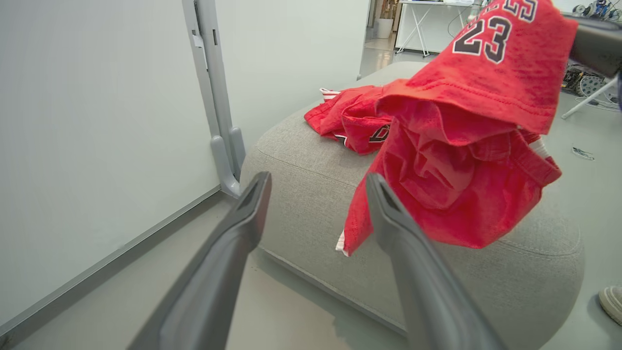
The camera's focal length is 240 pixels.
I need to know: is the surface at (420, 324) nearer the camera than the surface at (250, 31) is?
(A) Yes
(B) No
Answer: (A) Yes
I need to know: is the surface at (490, 96) nearer the camera than the surface at (231, 151) is?
(A) Yes
(B) No
Answer: (A) Yes
I need to know: is the surface at (68, 28) nearer the camera than the surface at (299, 67) is?
(A) Yes
(B) No
Answer: (A) Yes
Report the depth value at the surface at (553, 285).
(A) 0.265 m
(B) 0.422 m
(C) 0.673 m
(D) 1.074 m
Answer: (A) 0.265 m
